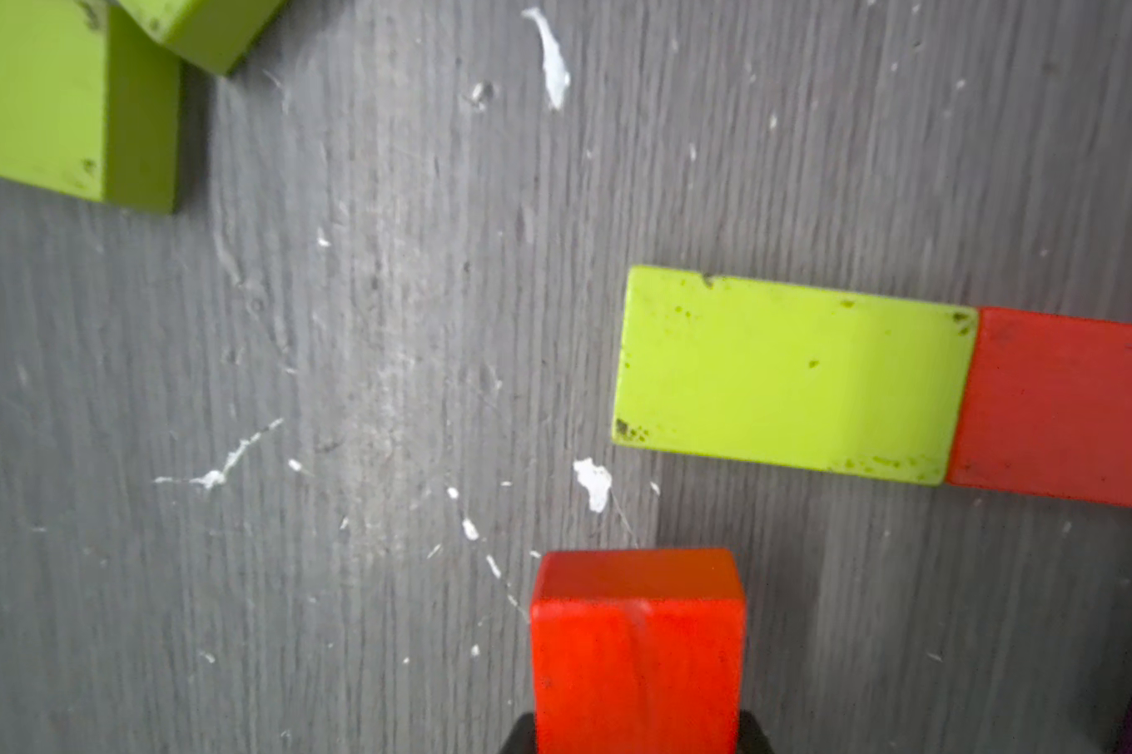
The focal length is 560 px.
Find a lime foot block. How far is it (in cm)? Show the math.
Position in the image: (768, 372)
Opposite edges: (621, 354), (960, 398)
Apparent size = sqrt((960 - 621)^2 + (398 - 354)^2) = 342 px
Real size ≈ 6.0 cm
Distance from the camera = focal length * real size / apparent size = 560 * 6.0 / 342 = 9.8 cm
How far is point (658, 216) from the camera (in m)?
0.108
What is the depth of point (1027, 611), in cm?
11.9
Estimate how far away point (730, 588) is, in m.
0.073
